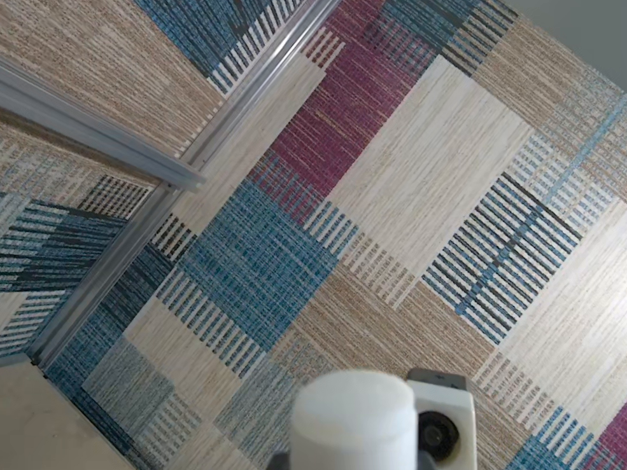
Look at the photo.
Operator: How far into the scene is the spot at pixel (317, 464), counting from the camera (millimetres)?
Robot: 69
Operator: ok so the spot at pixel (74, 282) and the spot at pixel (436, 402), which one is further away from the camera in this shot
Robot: spot at pixel (74, 282)
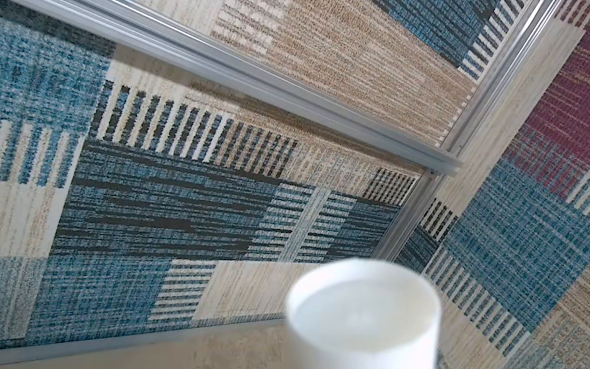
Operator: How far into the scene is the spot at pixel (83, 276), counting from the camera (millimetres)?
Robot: 542
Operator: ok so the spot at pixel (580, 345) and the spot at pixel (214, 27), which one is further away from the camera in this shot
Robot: spot at pixel (580, 345)
